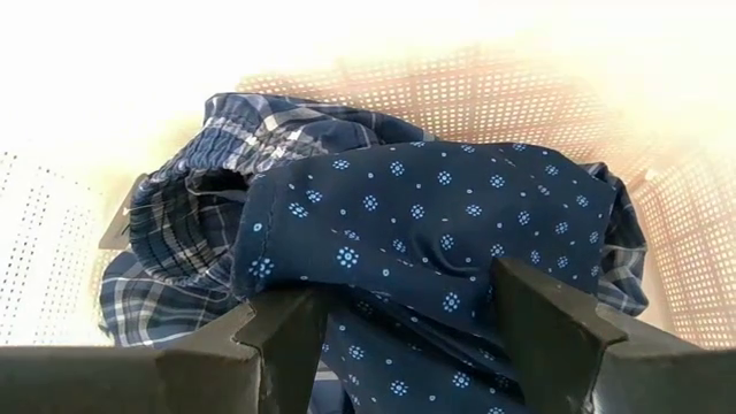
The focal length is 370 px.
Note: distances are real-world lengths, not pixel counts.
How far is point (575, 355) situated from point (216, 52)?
146 mm

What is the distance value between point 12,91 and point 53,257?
3.51 inches

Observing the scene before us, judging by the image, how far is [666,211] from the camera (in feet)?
0.726

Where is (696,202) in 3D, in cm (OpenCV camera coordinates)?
(17.6, -0.3, 19.9)

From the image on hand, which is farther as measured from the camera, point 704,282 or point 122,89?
point 704,282

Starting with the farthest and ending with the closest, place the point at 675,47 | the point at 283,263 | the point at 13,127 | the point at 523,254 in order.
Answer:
the point at 13,127 > the point at 675,47 > the point at 523,254 > the point at 283,263

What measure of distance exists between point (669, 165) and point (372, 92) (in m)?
0.178

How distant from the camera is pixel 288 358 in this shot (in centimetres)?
7.0

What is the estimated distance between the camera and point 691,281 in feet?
0.685

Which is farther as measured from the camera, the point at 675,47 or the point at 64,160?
the point at 64,160

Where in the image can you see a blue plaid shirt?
[190,231]

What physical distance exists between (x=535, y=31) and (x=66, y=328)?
0.268m

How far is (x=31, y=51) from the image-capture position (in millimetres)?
137

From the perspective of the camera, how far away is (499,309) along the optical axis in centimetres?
9.6

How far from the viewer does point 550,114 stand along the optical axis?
0.173 metres

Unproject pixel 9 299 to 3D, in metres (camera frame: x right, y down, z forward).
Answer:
(-0.178, 0.044, 0.180)

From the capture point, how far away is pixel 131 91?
0.156 m

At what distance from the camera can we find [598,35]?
131mm
